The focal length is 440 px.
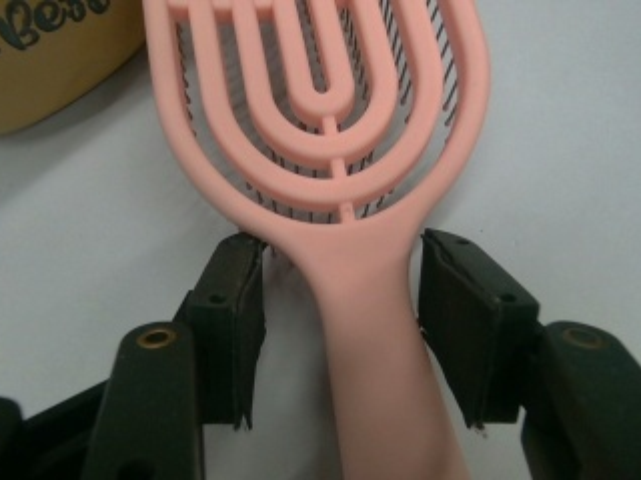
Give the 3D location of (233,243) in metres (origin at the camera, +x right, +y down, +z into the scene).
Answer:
(-0.017, 0.001, 0.086)

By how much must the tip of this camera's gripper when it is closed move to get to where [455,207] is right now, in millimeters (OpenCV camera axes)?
(35, -17, 12)

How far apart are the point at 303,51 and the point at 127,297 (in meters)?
0.075

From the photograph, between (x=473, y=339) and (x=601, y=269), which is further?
(x=601, y=269)

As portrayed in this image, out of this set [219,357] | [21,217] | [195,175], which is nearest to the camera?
[219,357]

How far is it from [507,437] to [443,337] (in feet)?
0.142

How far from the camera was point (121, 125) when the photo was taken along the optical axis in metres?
0.124

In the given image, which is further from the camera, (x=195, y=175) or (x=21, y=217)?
(x=21, y=217)

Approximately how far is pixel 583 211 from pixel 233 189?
0.334 feet

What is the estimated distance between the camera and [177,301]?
111mm

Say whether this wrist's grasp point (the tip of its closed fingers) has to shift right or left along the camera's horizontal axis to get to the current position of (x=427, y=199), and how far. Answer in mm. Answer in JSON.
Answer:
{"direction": "right", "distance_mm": 18}

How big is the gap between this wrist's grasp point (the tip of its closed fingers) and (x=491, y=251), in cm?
4.5

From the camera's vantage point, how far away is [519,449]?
4.29 inches

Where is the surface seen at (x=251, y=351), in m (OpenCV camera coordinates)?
(-0.013, 0.020, 0.079)

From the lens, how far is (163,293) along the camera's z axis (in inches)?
4.40

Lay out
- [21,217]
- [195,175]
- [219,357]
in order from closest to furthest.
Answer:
[219,357], [195,175], [21,217]

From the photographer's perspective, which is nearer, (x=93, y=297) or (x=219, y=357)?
(x=219, y=357)

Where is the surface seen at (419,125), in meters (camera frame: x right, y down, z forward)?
(0.021, -0.025, 0.095)

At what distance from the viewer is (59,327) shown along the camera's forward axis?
10.7 centimetres

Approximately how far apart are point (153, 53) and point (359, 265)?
0.064 metres

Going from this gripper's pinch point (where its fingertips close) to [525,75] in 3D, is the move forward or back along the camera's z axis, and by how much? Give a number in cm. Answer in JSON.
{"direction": "forward", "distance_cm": 2.7}

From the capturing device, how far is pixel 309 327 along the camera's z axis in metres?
0.113

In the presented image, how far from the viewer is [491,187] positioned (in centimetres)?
12.9

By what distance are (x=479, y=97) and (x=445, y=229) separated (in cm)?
4.0

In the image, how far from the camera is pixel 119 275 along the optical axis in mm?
112

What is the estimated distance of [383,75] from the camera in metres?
0.097

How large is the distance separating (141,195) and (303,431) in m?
0.076
